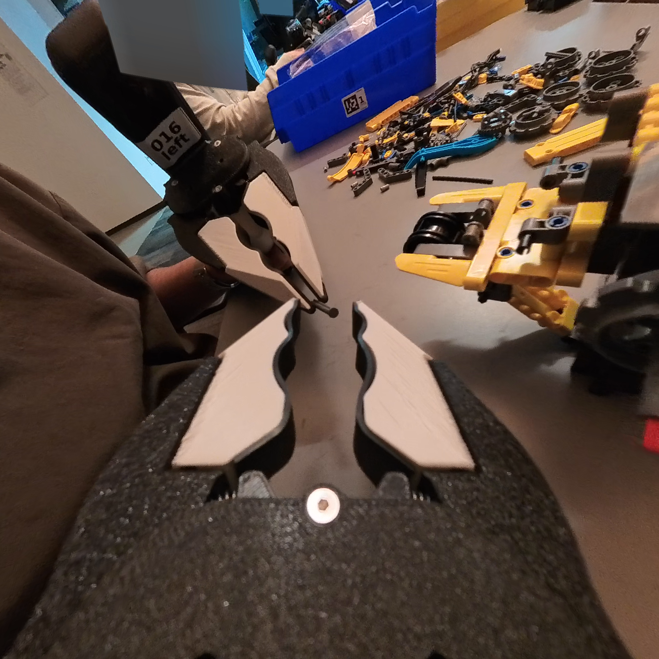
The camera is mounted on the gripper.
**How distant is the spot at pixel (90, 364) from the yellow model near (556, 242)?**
296 millimetres

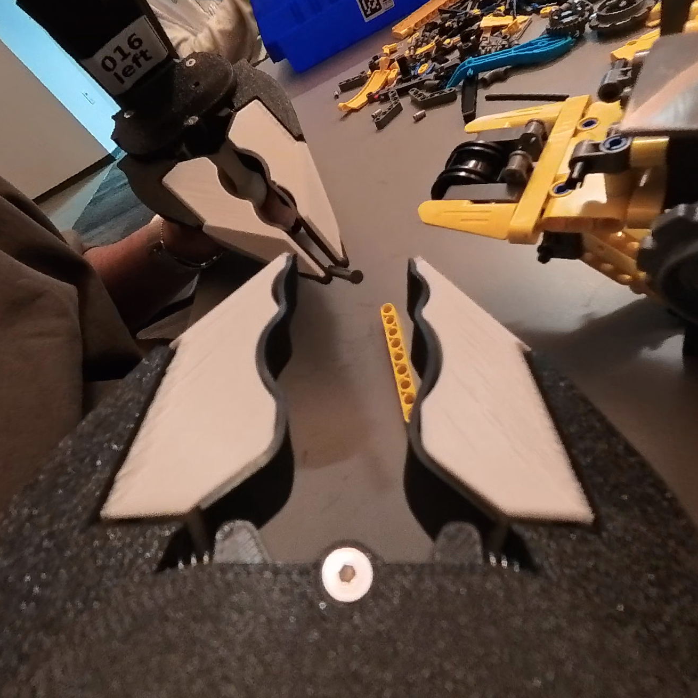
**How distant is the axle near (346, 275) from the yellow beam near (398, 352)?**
57 millimetres

